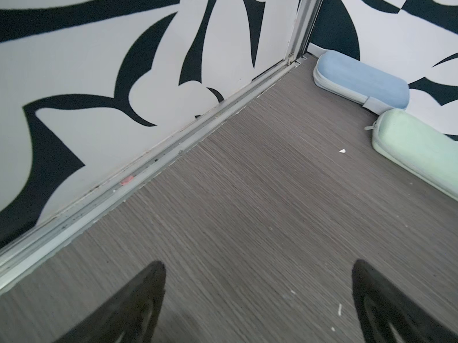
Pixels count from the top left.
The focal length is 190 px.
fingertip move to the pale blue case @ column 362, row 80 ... Right by 20.3cm, up by 5.8cm, forward by 31.6cm
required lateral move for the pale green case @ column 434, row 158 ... Right
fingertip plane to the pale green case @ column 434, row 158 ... 19.4cm
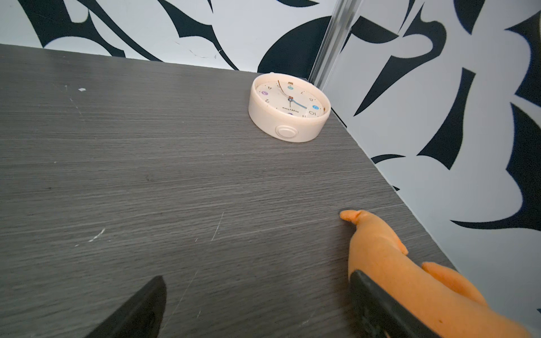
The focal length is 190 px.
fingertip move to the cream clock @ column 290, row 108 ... Right by 3.4cm, up by 4.0cm, forward by 21.7cm
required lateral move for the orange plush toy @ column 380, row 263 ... Right
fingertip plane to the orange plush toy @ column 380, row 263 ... 2.8cm
